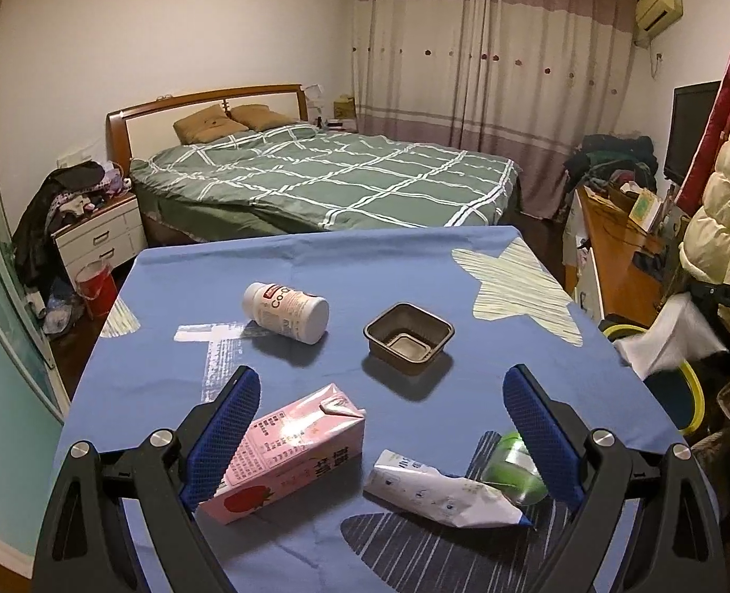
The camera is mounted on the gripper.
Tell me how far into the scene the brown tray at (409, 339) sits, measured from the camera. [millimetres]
323 mm
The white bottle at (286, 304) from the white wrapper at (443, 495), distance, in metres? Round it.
0.21 m
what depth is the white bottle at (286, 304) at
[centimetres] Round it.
29 cm
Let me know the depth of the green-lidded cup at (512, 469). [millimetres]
169 mm
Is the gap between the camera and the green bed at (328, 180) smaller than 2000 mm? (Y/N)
Y
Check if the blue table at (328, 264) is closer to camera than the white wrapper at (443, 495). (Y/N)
N
